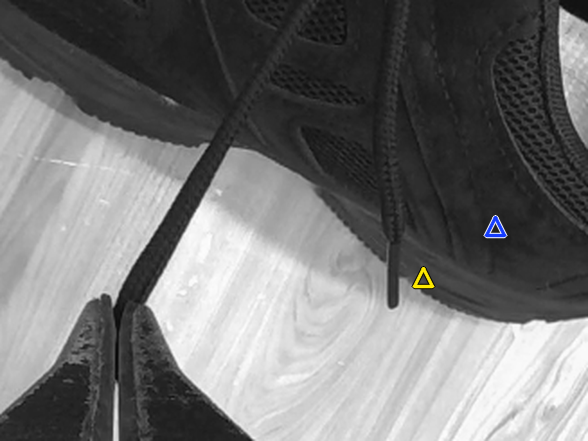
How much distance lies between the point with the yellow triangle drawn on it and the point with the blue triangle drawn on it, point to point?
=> 0.06m
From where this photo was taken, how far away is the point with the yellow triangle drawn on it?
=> 0.25m
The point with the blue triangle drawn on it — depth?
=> 0.19m
